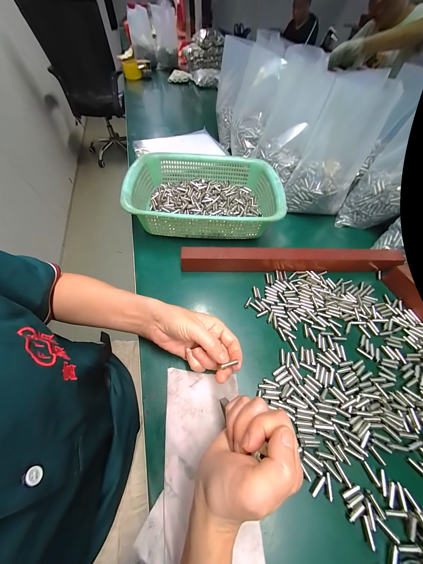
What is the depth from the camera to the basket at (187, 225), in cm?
39.3
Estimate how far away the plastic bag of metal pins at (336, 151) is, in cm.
37.6
